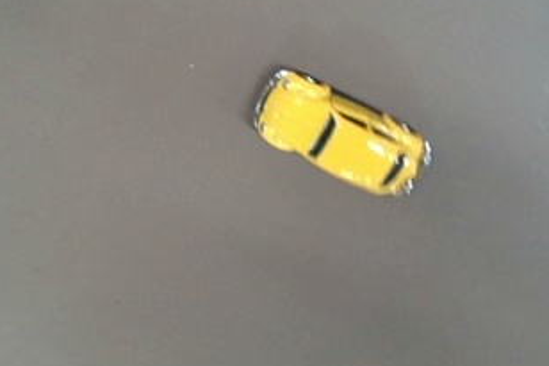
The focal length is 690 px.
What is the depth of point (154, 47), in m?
0.429
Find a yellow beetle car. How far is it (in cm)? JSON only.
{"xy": [303, 116], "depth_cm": 41.4}
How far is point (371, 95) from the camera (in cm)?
43.7
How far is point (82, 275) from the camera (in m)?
0.500
